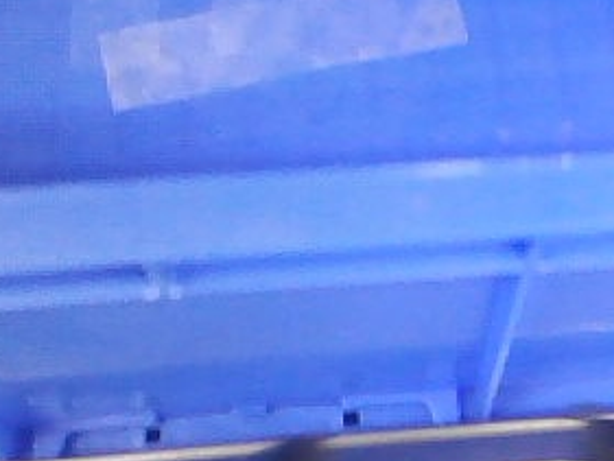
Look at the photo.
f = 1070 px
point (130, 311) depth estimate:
22.9 centimetres
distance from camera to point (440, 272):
20.0 centimetres
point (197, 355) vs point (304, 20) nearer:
Point (197, 355)
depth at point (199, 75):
38.3 centimetres
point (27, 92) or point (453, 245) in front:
Point (453, 245)
